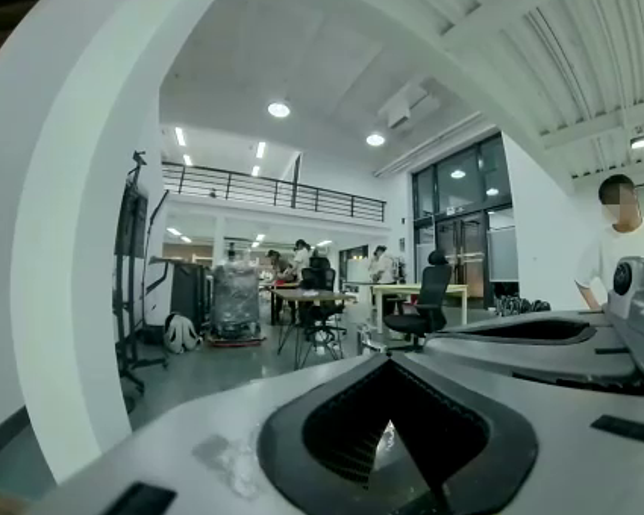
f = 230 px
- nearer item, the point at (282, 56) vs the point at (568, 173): point at (568, 173)
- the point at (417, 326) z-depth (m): 1.9
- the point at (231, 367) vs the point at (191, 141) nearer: point at (231, 367)
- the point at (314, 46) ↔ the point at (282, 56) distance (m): 0.7
